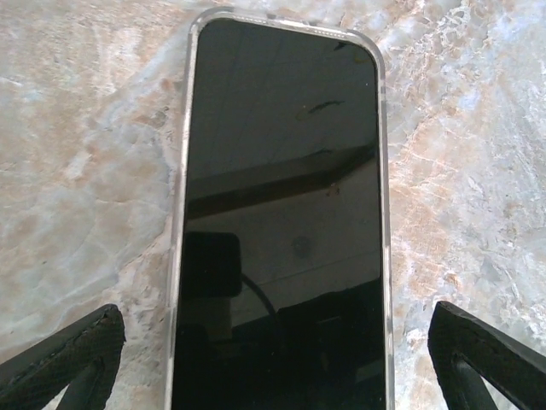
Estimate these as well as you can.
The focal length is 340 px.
Could you estimate how much farther the point at (522,13) is from the camera than the point at (398,191)? Reply in plain English.
Answer: Something like 26 mm.
Compared with the black-screened phone at (281,196), is the point at (442,75) closer to the camera?
Answer: No.
Check whether the distance from the camera to the point at (41,358) is below 100 mm.
Answer: Yes.
The point at (99,259) — depth? Reply in plain English.
Answer: It's about 110 mm away.
Let me know whether the point at (297,14) is farther from the camera than 200 mm.
Answer: No.
how far away is the black-screened phone at (281,196) from the point at (398,191)
Reply in plain English.
Answer: 54 mm
